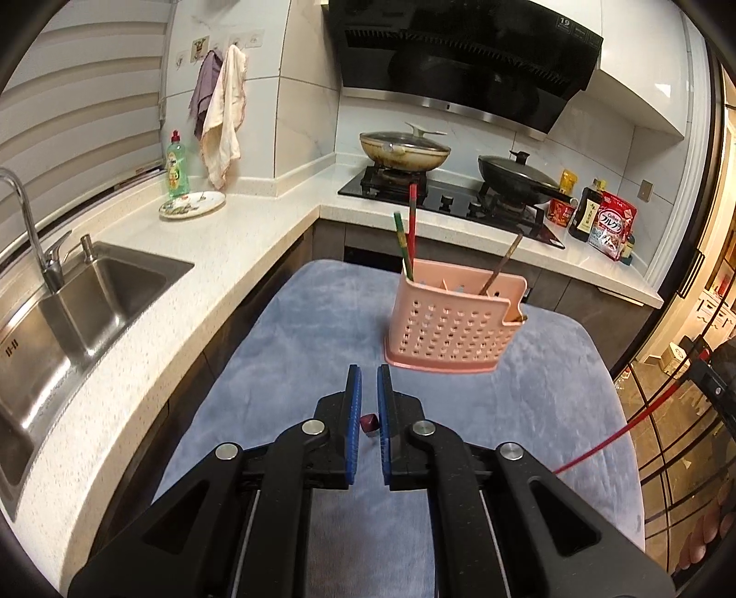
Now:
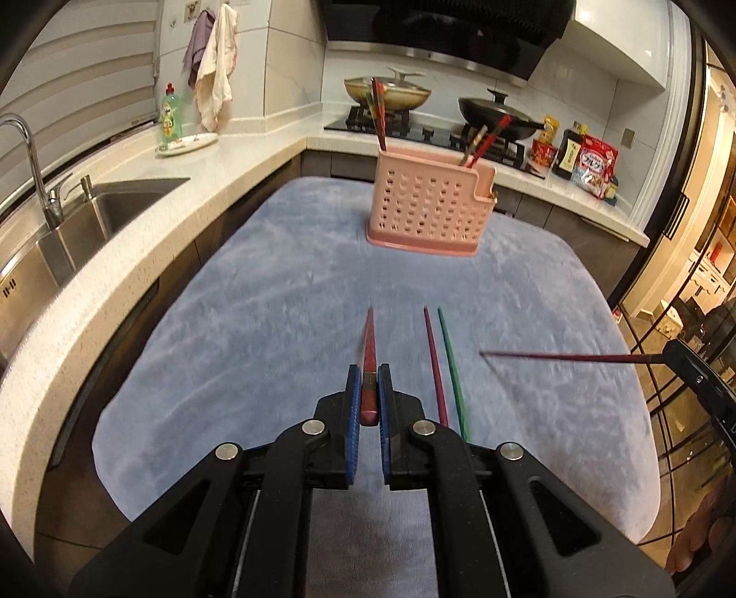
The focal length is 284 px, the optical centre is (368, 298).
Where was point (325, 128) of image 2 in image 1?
[339, 192]
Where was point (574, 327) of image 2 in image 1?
[584, 441]
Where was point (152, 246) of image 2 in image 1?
[159, 373]
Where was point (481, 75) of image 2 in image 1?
[499, 127]
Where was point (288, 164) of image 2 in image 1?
[299, 241]
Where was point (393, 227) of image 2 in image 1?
[415, 351]
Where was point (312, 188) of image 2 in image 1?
[326, 280]
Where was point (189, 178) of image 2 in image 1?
[194, 264]
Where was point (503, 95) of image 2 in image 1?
[524, 155]
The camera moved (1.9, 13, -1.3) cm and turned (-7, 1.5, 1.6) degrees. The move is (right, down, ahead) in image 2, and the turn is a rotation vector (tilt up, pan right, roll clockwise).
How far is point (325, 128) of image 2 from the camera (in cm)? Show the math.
Same point in image 1: (339, 192)
Lens distortion: too large to triangulate
Depth by eye ≈ 77.4 cm
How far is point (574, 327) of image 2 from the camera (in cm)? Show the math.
Same point in image 1: (584, 441)
Lens distortion: too large to triangulate
Depth by eye ≈ 35.5 cm
